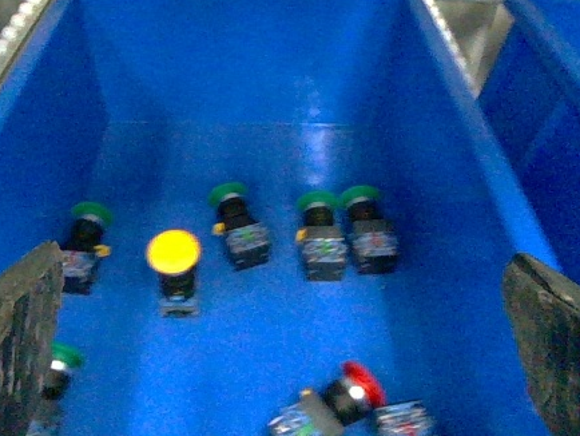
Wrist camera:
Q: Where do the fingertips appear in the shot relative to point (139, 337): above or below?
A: above
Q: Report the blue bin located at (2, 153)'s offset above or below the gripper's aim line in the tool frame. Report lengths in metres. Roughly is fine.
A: down: 0.13 metres
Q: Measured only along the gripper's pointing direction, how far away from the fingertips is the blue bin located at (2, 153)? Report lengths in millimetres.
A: 251 millimetres
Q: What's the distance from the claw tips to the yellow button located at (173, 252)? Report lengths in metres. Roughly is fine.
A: 0.35 metres
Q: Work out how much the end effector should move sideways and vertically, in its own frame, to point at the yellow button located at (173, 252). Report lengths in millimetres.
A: left: 54 millimetres, down: 229 millimetres
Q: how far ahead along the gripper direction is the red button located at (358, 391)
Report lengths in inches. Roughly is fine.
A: 6 inches
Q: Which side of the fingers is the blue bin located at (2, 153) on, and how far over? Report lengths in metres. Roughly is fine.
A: left: 0.17 metres
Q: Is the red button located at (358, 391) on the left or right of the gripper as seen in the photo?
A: right
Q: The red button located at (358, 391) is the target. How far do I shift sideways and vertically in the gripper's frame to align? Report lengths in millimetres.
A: right: 83 millimetres, down: 267 millimetres
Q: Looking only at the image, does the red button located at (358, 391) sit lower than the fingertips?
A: yes
